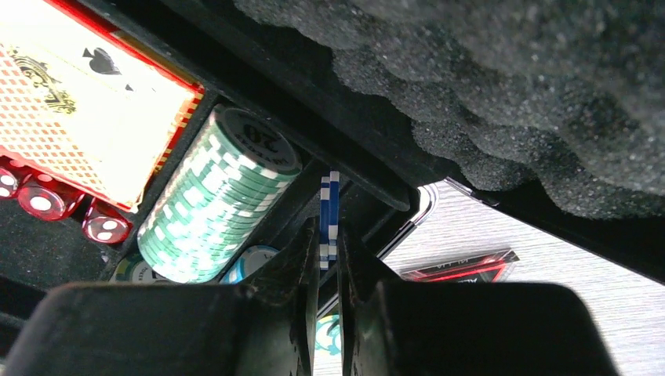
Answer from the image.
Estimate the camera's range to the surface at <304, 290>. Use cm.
7.3 centimeters
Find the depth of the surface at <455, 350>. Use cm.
3.0 centimeters
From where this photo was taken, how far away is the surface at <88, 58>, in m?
0.111 meters
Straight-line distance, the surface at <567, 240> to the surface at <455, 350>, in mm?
78 millimeters
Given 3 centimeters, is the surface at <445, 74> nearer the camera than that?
no
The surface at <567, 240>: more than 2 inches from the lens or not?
yes
